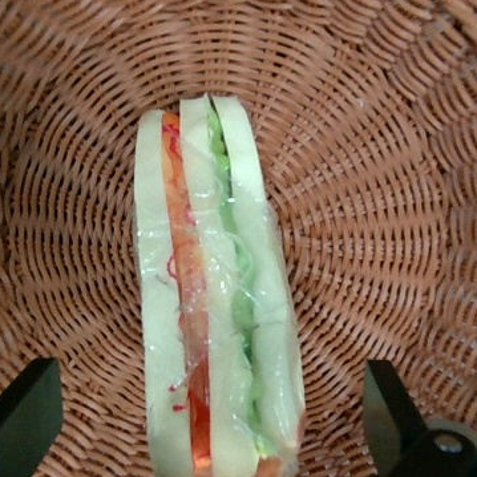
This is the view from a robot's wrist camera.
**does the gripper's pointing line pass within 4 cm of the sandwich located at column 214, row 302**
Yes.

